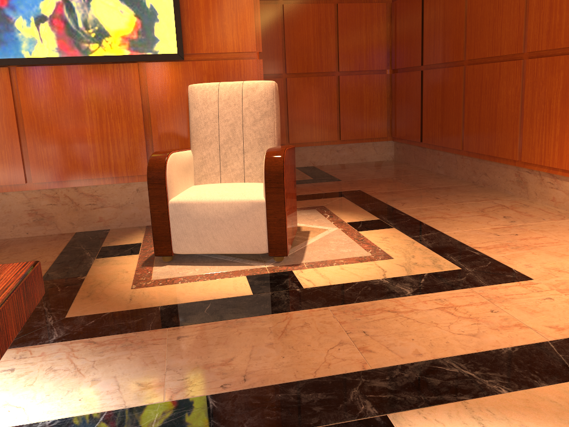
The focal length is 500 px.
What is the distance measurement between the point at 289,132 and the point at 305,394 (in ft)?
14.9

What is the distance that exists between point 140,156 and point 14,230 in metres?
0.98

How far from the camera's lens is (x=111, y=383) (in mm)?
1636

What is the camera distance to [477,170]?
14.7 feet

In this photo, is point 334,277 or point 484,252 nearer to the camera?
point 334,277

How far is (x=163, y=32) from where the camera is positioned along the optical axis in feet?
10.6

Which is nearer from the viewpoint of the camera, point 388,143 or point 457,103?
point 457,103

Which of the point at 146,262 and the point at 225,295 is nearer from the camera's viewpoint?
the point at 225,295

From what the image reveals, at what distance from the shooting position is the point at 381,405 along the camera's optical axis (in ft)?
4.80

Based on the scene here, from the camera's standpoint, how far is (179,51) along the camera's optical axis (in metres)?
3.27

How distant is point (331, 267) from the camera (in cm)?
258

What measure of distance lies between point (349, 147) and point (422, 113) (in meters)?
1.05

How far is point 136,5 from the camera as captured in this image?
10.4 ft

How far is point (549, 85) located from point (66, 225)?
3.47 m

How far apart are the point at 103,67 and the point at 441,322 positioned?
8.58 feet

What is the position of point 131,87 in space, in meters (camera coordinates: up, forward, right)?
(0.84, 3.32, -1.02)

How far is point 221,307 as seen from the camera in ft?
7.13

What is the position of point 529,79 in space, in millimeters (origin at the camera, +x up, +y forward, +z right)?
(978, 3621, 1781)

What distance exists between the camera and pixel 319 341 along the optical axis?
72.6 inches

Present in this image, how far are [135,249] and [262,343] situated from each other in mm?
1476

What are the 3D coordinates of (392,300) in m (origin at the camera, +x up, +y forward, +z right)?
(-0.37, 2.15, 0.46)

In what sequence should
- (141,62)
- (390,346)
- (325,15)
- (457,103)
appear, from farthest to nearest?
(325,15)
(457,103)
(141,62)
(390,346)

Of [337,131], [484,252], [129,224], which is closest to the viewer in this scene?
[484,252]
